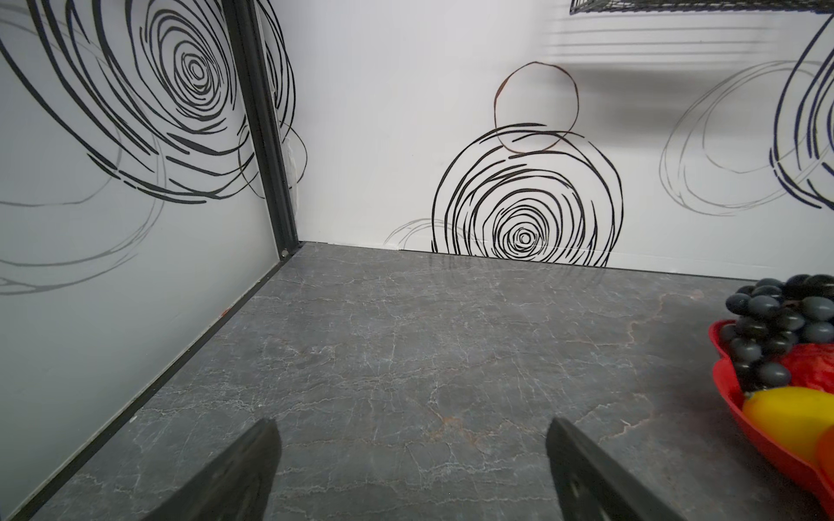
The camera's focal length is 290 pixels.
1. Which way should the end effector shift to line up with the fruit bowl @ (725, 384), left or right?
right
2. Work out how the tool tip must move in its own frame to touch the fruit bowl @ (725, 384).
right 24.4 cm, down 9.1 cm and forward 9.9 cm
